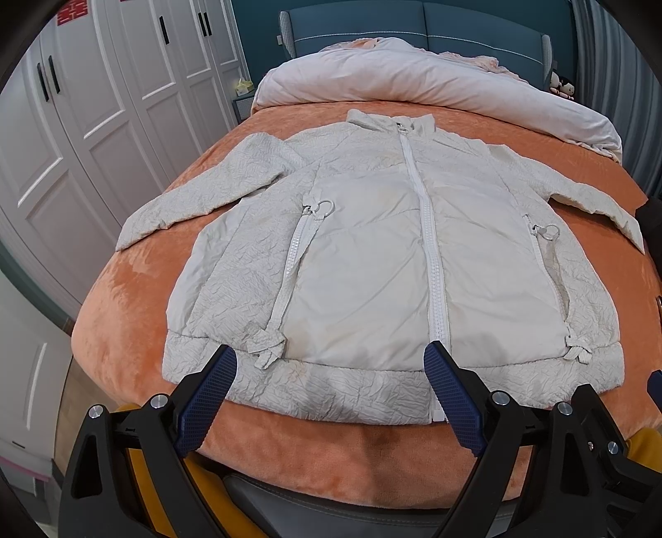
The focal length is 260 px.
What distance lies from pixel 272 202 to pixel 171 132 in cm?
131.2

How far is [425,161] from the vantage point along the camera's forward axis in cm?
40.3

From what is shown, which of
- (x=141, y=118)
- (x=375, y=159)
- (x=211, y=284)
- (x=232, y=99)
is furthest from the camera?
(x=232, y=99)

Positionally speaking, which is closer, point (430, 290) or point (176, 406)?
point (176, 406)

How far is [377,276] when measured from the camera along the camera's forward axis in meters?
0.242

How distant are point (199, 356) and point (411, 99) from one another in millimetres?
1025

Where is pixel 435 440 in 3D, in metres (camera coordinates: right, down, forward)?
(0.085, 0.132, 0.167)

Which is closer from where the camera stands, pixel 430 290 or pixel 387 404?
pixel 387 404

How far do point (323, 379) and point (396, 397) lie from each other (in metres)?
0.058

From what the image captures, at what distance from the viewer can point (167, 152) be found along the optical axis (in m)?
1.093

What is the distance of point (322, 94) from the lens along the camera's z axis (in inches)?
33.20

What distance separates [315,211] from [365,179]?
0.098 meters

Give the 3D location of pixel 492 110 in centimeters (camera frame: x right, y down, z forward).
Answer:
(58.9, -61.6, 65.6)

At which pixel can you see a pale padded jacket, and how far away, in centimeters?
(364, 256), 25.9 centimeters

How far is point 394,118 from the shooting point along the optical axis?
534 mm

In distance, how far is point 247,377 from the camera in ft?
0.643

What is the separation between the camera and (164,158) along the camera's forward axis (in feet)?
3.566

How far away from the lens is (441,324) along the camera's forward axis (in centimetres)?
20.2
